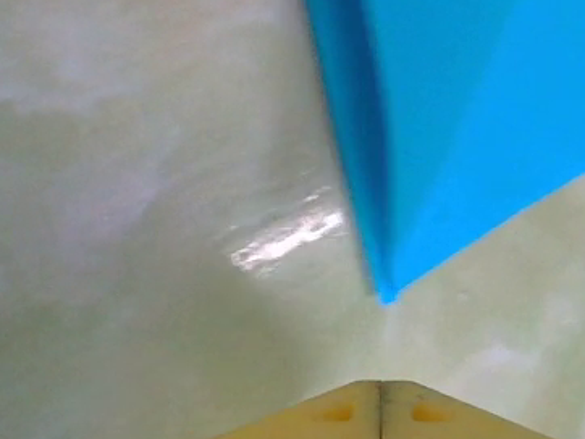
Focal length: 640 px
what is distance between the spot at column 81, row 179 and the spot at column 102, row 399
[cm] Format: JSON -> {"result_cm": 3}
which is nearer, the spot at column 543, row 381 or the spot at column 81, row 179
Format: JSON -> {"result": "spot at column 81, row 179"}
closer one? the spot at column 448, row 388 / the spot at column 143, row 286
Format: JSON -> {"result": "spot at column 143, row 286"}
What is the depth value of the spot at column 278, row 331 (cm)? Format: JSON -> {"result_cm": 10}
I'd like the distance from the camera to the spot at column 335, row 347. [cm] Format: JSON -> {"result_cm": 11}
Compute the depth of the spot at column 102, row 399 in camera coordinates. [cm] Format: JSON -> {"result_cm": 9}
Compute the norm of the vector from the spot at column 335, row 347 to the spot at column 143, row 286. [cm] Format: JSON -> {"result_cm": 3}
